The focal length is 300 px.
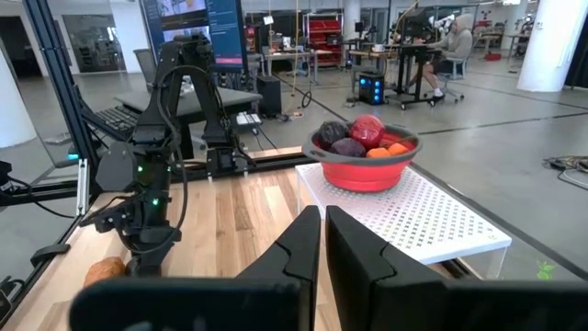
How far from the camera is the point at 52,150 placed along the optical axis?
0.967 m

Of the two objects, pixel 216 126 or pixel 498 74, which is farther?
pixel 498 74

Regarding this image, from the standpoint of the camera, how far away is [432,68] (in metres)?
4.678

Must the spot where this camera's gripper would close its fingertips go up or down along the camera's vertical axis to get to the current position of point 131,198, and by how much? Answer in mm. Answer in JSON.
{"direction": "down", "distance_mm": 35}

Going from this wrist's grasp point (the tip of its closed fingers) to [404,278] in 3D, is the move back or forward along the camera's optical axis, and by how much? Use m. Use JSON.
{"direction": "back", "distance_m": 0.051}

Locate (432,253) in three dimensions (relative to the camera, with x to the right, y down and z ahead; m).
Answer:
(0.174, 0.111, 0.375)

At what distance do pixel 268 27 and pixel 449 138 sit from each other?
339.8 cm

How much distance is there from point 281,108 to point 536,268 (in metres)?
3.789

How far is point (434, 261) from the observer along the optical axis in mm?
375

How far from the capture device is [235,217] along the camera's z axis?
2.329 feet

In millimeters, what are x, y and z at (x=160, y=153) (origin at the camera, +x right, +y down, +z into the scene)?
(-231, -22, 507)

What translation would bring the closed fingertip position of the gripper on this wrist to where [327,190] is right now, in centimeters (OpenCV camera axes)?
(4.6, 2.6, 41.8)

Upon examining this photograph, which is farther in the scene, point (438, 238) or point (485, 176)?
point (485, 176)

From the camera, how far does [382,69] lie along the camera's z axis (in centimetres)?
522.9

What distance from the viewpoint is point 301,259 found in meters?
0.066

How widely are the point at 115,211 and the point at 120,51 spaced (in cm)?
561.4

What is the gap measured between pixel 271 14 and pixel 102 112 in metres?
4.459

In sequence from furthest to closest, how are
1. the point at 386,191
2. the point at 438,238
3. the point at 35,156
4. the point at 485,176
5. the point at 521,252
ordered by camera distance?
the point at 35,156
the point at 485,176
the point at 521,252
the point at 386,191
the point at 438,238

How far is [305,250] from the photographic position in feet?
0.229

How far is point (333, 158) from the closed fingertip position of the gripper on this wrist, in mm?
356

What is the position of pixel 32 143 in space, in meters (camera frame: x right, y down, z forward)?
(-3.243, -0.268, 3.626)

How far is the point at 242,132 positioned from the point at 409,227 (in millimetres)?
3727

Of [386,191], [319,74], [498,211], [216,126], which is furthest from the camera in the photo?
[319,74]

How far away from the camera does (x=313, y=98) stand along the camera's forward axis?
557.5 cm

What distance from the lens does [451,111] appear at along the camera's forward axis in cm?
448.5

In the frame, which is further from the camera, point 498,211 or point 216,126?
point 498,211

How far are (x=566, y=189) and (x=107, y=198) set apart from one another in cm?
310.0
